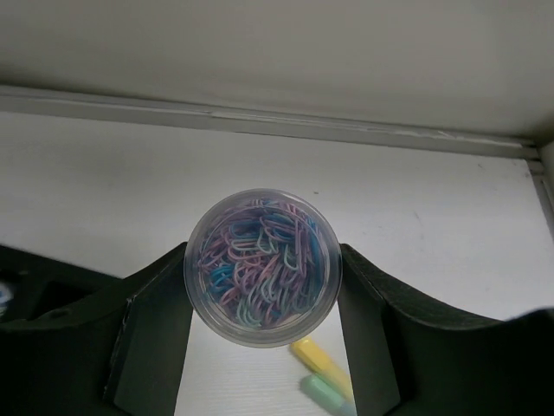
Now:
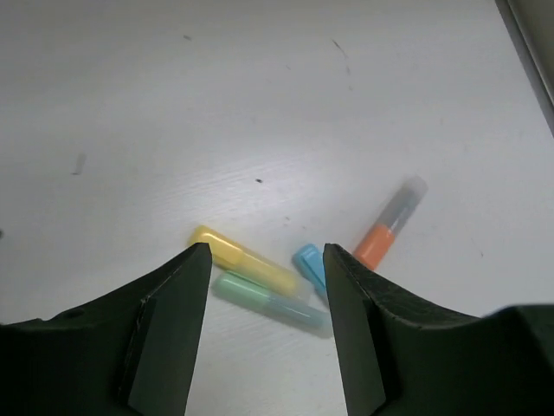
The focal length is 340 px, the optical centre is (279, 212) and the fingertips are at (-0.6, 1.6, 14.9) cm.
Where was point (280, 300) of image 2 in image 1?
[348, 407]
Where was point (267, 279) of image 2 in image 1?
[341, 387]
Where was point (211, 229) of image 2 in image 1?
[311, 337]
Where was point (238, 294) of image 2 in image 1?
[319, 394]
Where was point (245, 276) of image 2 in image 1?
[327, 382]
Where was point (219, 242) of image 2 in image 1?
[314, 349]
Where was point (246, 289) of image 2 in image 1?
[326, 392]
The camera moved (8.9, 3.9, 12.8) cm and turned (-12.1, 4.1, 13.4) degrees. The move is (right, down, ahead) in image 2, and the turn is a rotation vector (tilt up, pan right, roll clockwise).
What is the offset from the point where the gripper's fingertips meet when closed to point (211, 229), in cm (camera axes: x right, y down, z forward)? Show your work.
Match in image 1: (311, 337)
Lens distortion: small
With the camera's turn undone = (311, 337) rotated by (12.1, -4.1, -13.4) degrees = (304, 253)
Parallax in x = 304 − 211 = 93 px
Pixels from centre = 304 − 279 = 25 px
Depth = (focal length × move right − pixels from centre × move ahead) ÷ parallax = (340 × 8.9 − 25 × 12.8) ÷ 93 = (3026 − 320) ÷ 93 = 2706 ÷ 93 = 29.1 cm
Right of the camera = (x − centre x) × depth ÷ focal length = (211 − 279) × 29.1 ÷ 340 = -5.8 cm
Down from the camera = (y − centre y) × depth ÷ focal length = (229 − 212) × 29.1 ÷ 340 = 1.5 cm
Offset = (right, down, depth) − fingertips = (-5.8, 1.5, 29.1) − (-0.6, 1.6, 14.9) = (-5.2, -0.1, 14.2) cm
Would closing now pinch that exact spot? no
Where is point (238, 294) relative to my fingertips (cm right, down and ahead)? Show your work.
Match in image 1: (319, 394)
Lens distortion: small
With the camera's turn undone = (319, 394) rotated by (12.1, -4.1, -13.4) degrees = (322, 299)
Parallax in x = 322 − 238 = 84 px
Pixels from centre = 322 − 279 = 43 px
Depth = (focal length × move right − pixels from centre × move ahead) ÷ parallax = (340 × 8.9 − 43 × 12.8) ÷ 84 = (3026 − 550.4) ÷ 84 = 2475.6 ÷ 84 = 29.5 cm
Right of the camera = (x − centre x) × depth ÷ focal length = (238 − 279) × 29.5 ÷ 340 = -3.6 cm
Down from the camera = (y − centre y) × depth ÷ focal length = (294 − 212) × 29.5 ÷ 340 = 7.1 cm
Offset = (right, down, depth) − fingertips = (-3.6, 7.1, 29.5) − (-0.6, 1.6, 14.9) = (-3.0, 5.5, 14.6) cm
Would closing now pinch that exact spot? no
